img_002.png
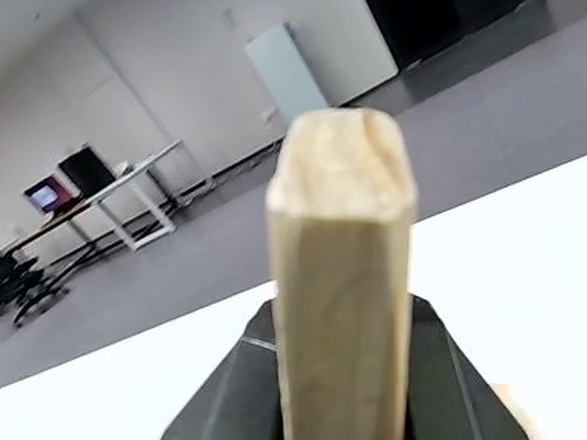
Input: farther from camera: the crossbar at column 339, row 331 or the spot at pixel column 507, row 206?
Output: the spot at pixel column 507, row 206
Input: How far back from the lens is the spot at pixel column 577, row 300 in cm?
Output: That's 24.7 cm.
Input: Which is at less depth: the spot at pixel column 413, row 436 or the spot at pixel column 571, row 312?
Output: the spot at pixel column 413, row 436
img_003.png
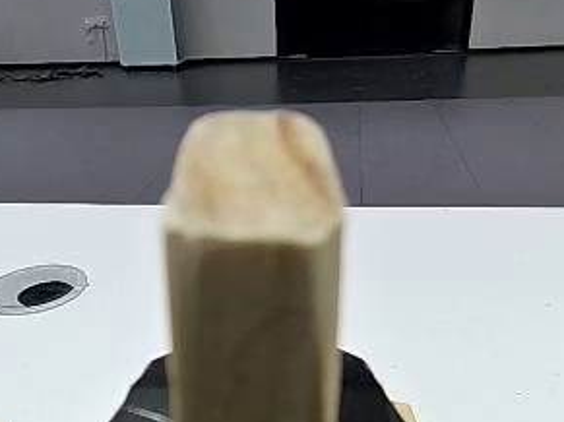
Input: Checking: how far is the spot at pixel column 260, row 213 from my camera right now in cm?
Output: The depth is 5.0 cm.
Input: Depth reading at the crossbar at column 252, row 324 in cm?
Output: Approximately 4.9 cm.
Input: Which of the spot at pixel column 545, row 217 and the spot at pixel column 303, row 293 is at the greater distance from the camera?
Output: The spot at pixel column 545, row 217 is further.
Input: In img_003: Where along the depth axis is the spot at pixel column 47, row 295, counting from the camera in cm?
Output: I'd say 28.5 cm.
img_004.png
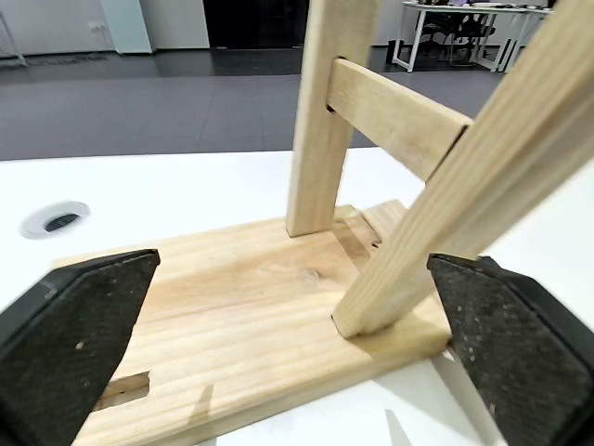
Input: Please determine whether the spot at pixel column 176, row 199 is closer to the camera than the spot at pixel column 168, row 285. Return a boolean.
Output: False
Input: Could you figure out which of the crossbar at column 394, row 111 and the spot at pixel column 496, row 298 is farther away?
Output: It would be the crossbar at column 394, row 111.
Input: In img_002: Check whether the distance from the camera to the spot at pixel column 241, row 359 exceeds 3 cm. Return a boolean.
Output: True
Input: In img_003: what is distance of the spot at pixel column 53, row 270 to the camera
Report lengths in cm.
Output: About 31.0 cm.
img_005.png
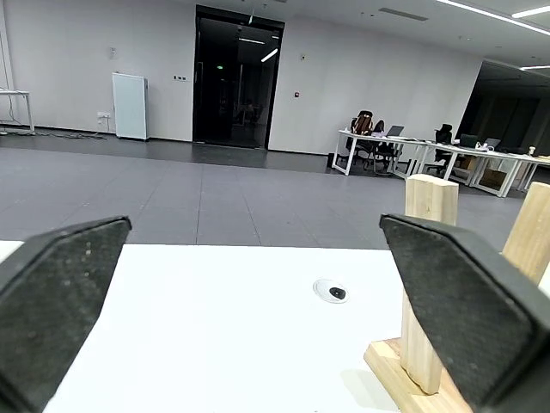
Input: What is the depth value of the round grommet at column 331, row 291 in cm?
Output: 45.7 cm.
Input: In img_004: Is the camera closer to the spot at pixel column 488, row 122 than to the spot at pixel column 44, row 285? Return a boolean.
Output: False
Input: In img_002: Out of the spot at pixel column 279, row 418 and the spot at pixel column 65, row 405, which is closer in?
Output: The spot at pixel column 279, row 418 sits closer.
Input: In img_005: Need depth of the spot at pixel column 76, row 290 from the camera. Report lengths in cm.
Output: 7.0 cm.
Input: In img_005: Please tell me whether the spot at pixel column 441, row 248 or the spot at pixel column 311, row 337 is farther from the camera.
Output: The spot at pixel column 311, row 337, by depth.
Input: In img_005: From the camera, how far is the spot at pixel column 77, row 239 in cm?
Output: That's 7.1 cm.
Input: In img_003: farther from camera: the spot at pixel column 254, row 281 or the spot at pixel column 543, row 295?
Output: My answer is the spot at pixel column 543, row 295.
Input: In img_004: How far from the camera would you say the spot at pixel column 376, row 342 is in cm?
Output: I'd estimate 17.1 cm.
